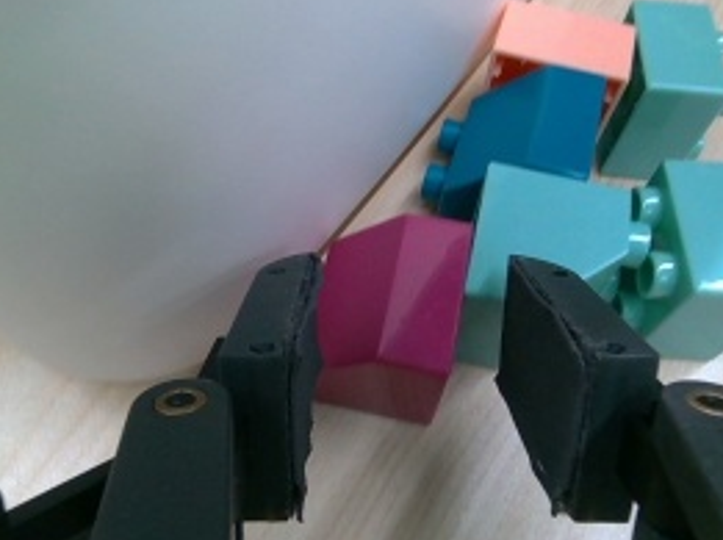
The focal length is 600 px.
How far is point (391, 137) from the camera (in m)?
0.14
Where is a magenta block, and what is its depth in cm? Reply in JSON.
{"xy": [394, 286], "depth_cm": 9.4}
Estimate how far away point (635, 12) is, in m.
0.15
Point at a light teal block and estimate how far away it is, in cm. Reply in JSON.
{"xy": [710, 283], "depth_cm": 10.9}
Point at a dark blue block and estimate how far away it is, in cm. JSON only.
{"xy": [527, 128], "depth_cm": 13.1}
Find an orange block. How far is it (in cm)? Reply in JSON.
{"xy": [547, 34], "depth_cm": 14.4}
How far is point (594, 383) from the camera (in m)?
0.07
